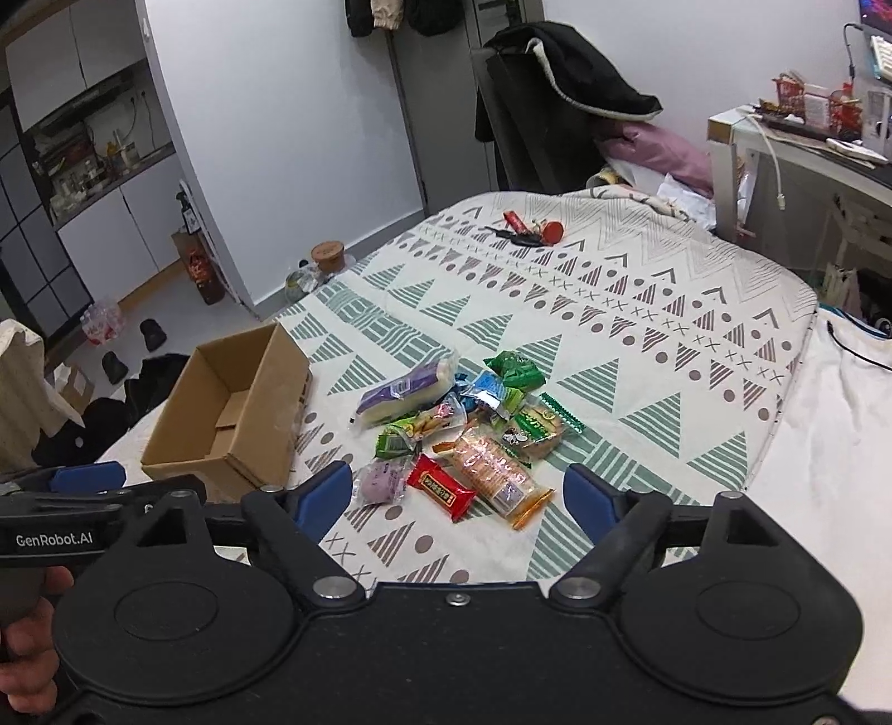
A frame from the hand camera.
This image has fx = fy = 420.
How far should the jaws open to grab the orange cracker pack?
[A] 44 mm [B] 86 mm
Answer:
[A] 44 mm
Compute the depth of the orange cracker pack in camera coordinates.
[A] 345 mm [B] 629 mm [C] 189 mm
Answer:
[A] 345 mm
Could you tell me how far apart the open cardboard box at (229, 407) and the red bar at (441, 487) really are?
[A] 53 mm [B] 190 mm [C] 100 mm [D] 359 mm
Answer:
[D] 359 mm
Please tell me whether the small mauve packet or the open cardboard box is farther from the camera.
[A] the open cardboard box [B] the small mauve packet
Answer:
[A] the open cardboard box
What's the length of the vector from the orange cracker pack at (494, 472) to the small mauve packet at (382, 483)?
[A] 193 mm [B] 102 mm
Answer:
[B] 102 mm
